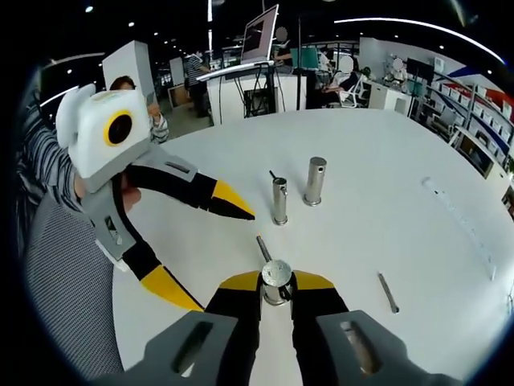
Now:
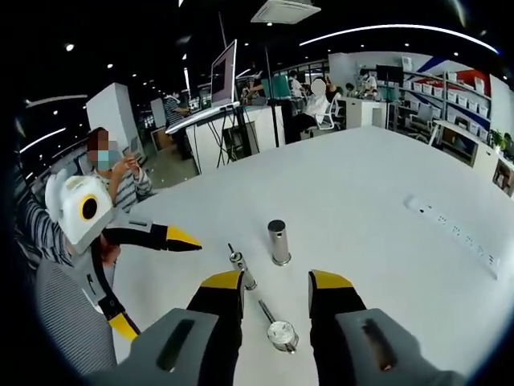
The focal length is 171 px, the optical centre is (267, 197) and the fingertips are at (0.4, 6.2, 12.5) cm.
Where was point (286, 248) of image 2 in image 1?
[319, 189]
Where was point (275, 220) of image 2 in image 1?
[317, 157]
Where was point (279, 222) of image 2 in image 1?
[321, 159]
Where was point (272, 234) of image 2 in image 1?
[313, 169]
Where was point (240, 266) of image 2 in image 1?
[282, 191]
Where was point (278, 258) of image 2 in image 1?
[309, 198]
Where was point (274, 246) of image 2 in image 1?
[310, 184]
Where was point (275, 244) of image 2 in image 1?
[313, 181]
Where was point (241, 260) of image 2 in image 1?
[284, 185]
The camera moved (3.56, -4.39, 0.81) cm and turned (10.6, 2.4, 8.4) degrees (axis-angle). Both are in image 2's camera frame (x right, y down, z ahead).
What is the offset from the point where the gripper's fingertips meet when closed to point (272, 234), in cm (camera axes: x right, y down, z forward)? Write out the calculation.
In image 1: (313, 169)
Lens distortion: small
With the camera's turn undone = (313, 169) rotated by (-10.6, -2.4, -8.4) degrees = (303, 195)
Disparity in y = 195 - 234 = -39 px
Pixels from centre = 195 - 197 = -2 px
Depth = (focal length · move down - pixels from centre · move ahead) / disparity = (171 · (-4.39) - (-2) · 0.81) / (-39) = (-750.69 - (-1.62)) / (-39) = -749.07 / (-39) = 19.2 cm
Right of the camera = (x - centre x) · depth / focal length = (272 - 267) · 19.2 / 171 = 0.6 cm
Down from the camera = (y - centre y) · depth / focal length = (234 - 197) · 19.2 / 171 = 4.2 cm
From the fingertips = (right, down, depth) - fingertips = (0.6, 4.2, 19.2) - (0.4, 6.2, 12.5) = (0.2, -2.0, 6.7) cm
Would closing now pinch that exact spot? no
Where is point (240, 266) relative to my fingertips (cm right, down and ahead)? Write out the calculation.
In image 1: (282, 191)
Lens distortion: too large to triangulate
Depth by eye ≈ 15.7 cm
Right of the camera ≈ -2.6 cm
Down from the camera ≈ 6.8 cm
From the fingertips = (right, down, depth) - fingertips = (-2.6, 6.8, 15.7) - (0.4, 6.2, 12.5) = (-3.0, 0.6, 3.2) cm
Would closing now pinch that exact spot? no
